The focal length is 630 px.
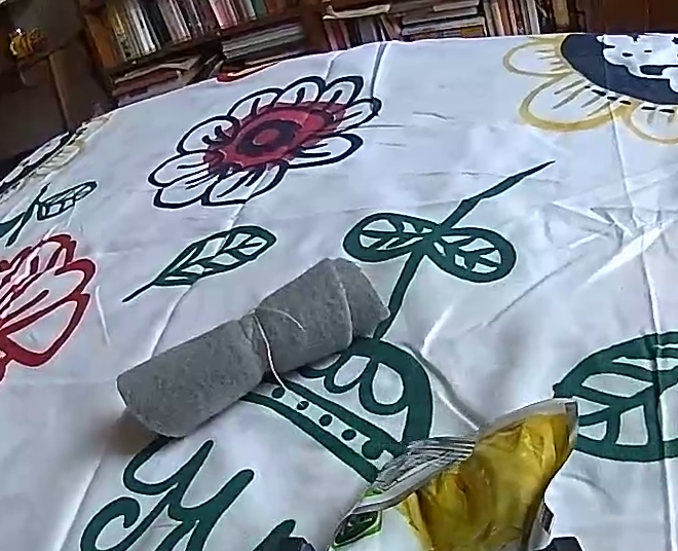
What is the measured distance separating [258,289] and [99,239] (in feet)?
0.472

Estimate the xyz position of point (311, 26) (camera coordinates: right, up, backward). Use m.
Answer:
(-0.098, 0.738, -1.773)

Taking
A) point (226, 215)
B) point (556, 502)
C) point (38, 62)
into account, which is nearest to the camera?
point (556, 502)

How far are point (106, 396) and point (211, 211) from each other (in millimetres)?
119

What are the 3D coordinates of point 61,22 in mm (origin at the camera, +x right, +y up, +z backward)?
(-1106, 1024, -2189)

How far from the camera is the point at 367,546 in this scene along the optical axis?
0.114 m

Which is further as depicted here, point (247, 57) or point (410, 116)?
point (247, 57)

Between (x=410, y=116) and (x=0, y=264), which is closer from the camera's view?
(x=410, y=116)

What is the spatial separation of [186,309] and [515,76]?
224mm

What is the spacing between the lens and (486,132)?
29.9 cm

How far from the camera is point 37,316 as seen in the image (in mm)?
298

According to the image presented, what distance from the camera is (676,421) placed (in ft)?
0.473

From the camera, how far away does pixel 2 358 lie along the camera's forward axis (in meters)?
0.280

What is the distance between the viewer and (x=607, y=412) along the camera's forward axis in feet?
0.506

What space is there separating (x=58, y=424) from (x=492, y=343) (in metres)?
0.165

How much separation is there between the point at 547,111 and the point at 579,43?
0.092 m

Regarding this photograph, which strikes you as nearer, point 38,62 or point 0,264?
point 0,264

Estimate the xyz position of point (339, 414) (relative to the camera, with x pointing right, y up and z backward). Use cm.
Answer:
(0.0, -4.1, -18.4)

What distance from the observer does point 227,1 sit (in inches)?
73.17

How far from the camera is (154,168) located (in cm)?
39.8

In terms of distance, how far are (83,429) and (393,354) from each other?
0.119 meters

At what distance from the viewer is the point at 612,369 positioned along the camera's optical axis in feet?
0.541

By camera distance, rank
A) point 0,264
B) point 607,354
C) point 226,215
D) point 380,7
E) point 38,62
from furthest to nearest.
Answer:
point 38,62 > point 380,7 > point 0,264 > point 226,215 > point 607,354
